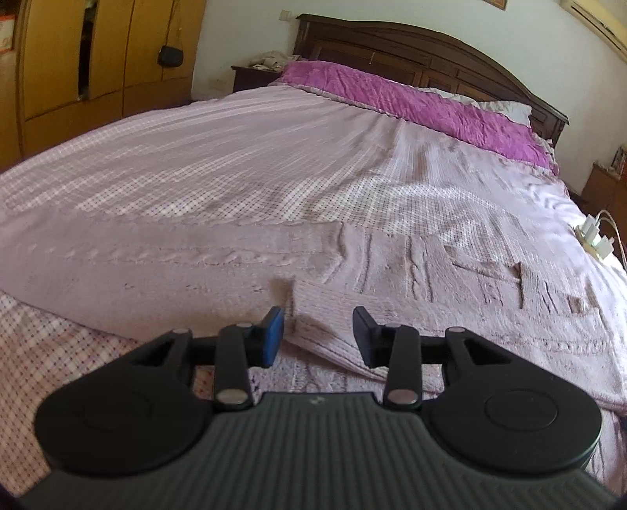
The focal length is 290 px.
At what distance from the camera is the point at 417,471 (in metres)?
0.037

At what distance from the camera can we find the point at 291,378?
16.7 centimetres

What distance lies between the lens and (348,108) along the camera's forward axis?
4.042 feet

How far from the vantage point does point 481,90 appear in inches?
65.52

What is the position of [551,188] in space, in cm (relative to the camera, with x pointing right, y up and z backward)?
(120.2, 28.5, -113.6)

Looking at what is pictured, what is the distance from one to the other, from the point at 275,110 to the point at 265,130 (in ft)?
0.894

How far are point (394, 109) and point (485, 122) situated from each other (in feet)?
1.974

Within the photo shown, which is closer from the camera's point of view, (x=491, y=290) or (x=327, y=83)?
(x=491, y=290)

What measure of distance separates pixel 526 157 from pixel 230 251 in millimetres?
1822

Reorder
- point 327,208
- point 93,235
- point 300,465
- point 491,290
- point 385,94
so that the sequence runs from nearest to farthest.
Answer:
point 300,465
point 93,235
point 491,290
point 327,208
point 385,94

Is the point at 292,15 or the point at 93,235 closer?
the point at 93,235

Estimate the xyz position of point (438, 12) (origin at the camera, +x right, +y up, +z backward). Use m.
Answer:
(0.861, 1.662, -1.479)

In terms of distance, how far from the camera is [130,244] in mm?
224

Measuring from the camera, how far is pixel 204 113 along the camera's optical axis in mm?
630

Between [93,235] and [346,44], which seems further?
[346,44]

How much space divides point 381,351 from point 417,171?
0.570 meters

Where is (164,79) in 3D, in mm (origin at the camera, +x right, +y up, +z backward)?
(-1234, 1306, -1822)

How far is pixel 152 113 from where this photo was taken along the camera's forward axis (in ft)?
1.821

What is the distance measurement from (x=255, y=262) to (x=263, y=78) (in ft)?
6.035

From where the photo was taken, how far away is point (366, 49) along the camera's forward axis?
171.2 centimetres

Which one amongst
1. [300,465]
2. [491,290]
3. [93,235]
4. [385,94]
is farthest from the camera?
[385,94]

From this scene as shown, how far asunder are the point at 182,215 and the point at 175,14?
7.713 ft

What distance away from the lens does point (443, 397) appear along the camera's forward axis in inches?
2.19
